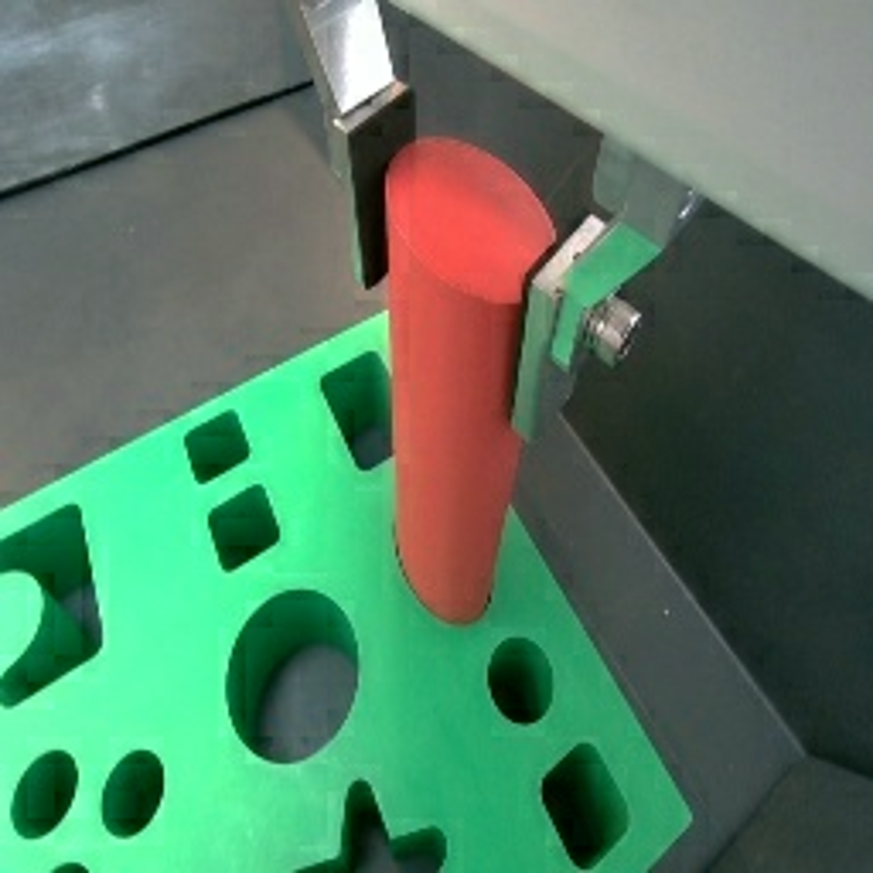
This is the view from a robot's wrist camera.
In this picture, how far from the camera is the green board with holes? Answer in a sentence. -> The green board with holes has a depth from the camera of 0.229 metres.
